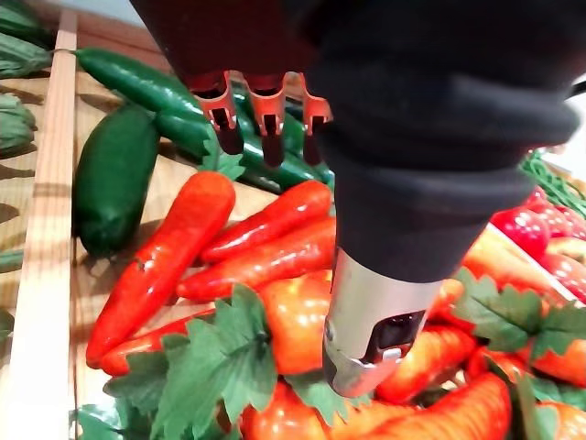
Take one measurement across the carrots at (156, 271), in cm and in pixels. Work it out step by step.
Real span ~ 3.1 cm
Edges: (134, 255), (176, 285)
Apparent span = sqrt((176 - 134)**2 + (285 - 255)**2) = 52 px
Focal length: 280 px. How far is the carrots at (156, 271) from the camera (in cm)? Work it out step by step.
Distance from the camera = focal length * real span / apparent span = 280 * 3.1 / 52 = 16.7 cm
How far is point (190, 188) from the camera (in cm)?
21.4
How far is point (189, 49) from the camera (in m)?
0.078
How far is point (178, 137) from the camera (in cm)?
28.4
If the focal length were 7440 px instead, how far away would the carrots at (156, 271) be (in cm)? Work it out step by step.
Distance from the camera = focal length * real span / apparent span = 7440 * 3.1 / 52 = 443.5 cm
